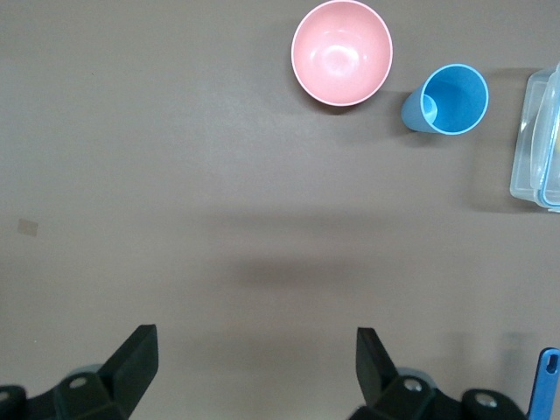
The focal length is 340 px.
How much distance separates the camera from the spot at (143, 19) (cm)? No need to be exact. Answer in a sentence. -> The camera is separated from the spot at (143, 19) by 49 cm.
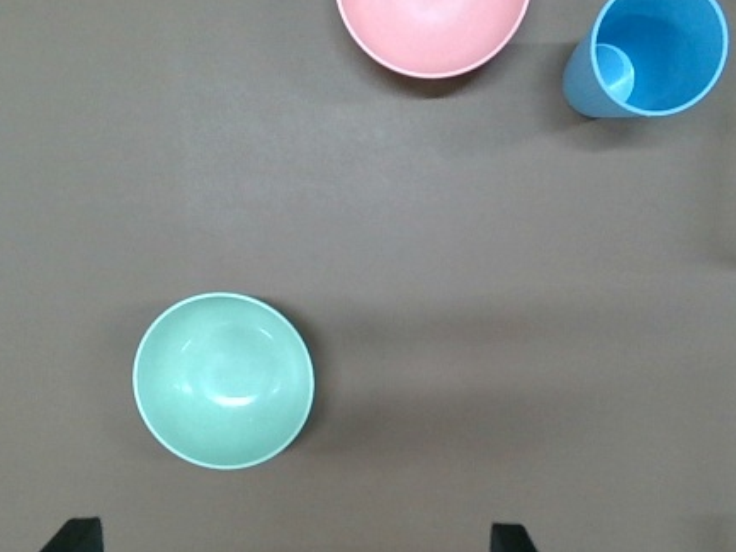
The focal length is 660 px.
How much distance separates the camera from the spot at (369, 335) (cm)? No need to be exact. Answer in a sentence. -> The camera is separated from the spot at (369, 335) by 53 cm.
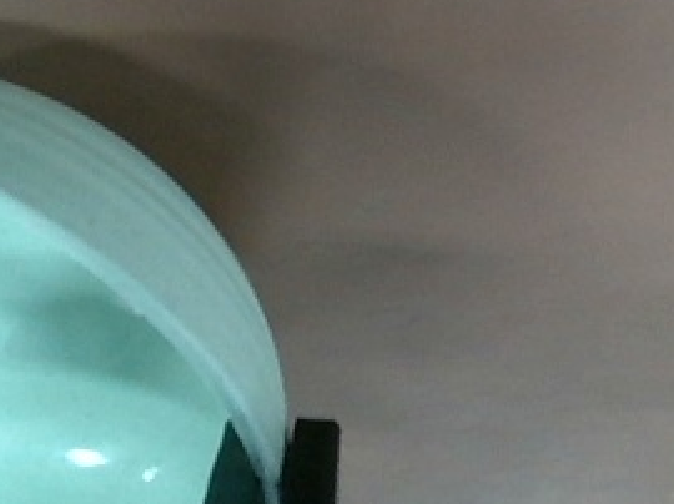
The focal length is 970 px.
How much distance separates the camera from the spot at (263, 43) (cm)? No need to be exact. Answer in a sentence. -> The camera is separated from the spot at (263, 43) by 17 cm.
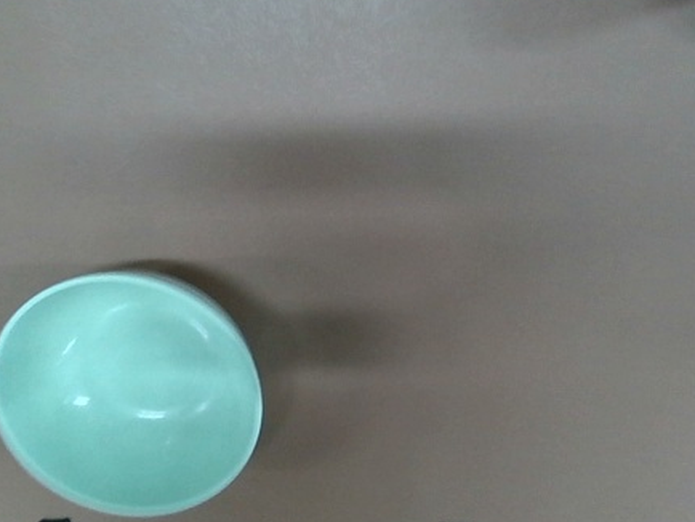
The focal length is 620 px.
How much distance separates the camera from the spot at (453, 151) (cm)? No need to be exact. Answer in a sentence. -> The camera is separated from the spot at (453, 151) by 32 cm.
